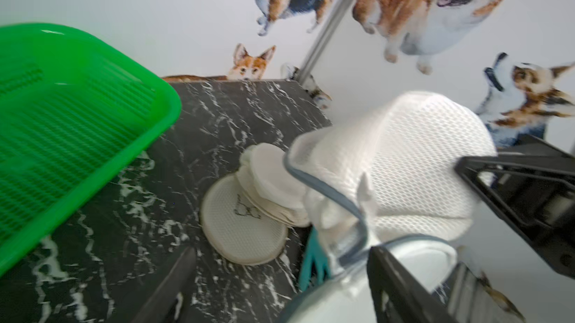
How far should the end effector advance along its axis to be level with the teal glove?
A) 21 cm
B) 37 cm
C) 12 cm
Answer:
A
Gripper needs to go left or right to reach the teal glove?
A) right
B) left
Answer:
A
